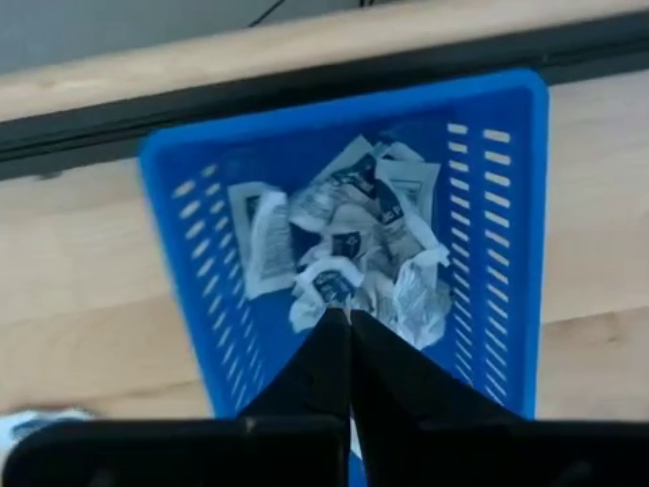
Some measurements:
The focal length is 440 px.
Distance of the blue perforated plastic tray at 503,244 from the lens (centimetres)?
15.1 cm
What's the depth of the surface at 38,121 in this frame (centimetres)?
14.6 cm
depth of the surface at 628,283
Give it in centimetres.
21.0 cm
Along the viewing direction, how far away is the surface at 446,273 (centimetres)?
19.6 cm
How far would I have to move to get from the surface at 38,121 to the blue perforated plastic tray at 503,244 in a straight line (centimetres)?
16.5 cm
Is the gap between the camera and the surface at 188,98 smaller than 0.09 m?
no
